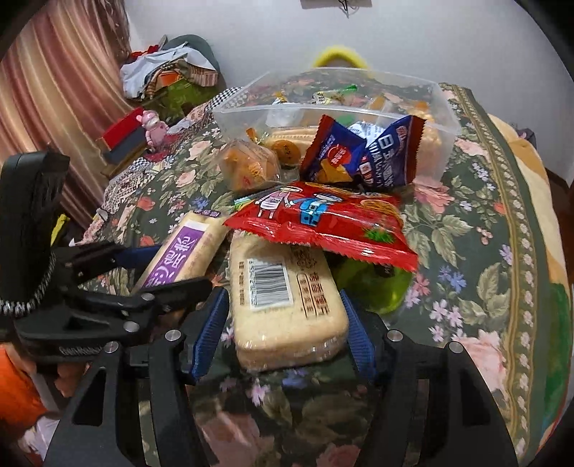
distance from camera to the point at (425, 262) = 14.0 cm
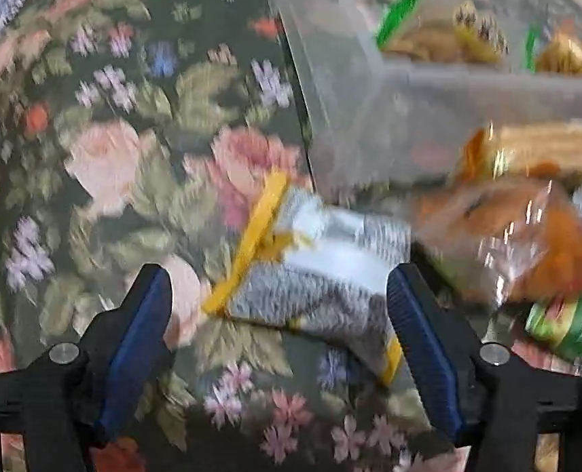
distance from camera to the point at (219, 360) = 14.8 cm
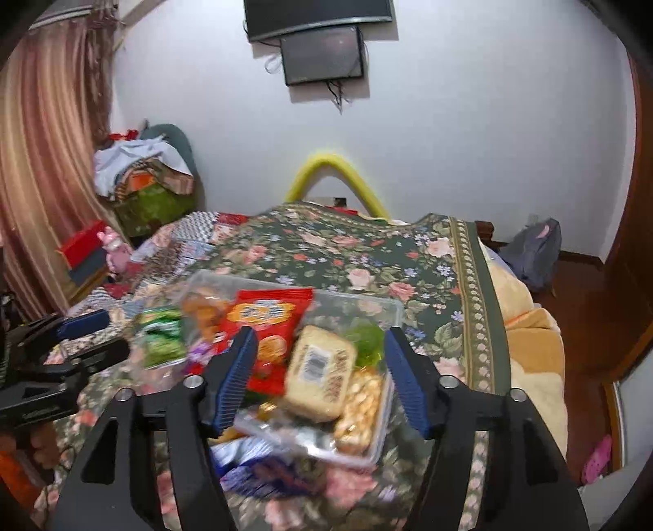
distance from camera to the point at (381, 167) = 124.7 cm
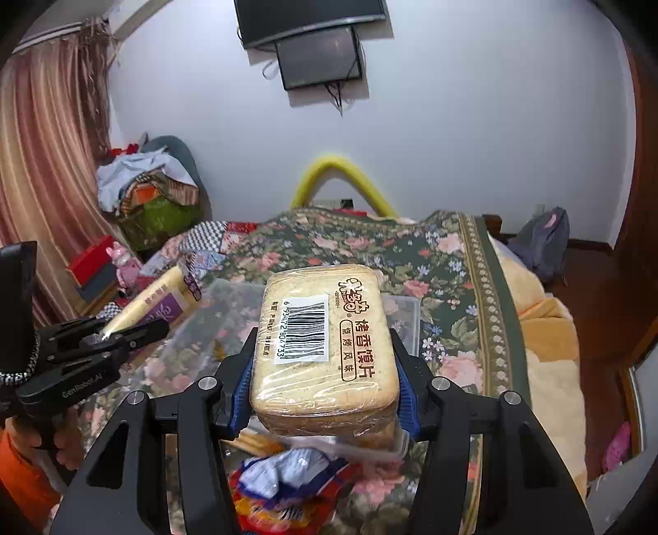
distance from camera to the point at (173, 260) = 96.5 cm
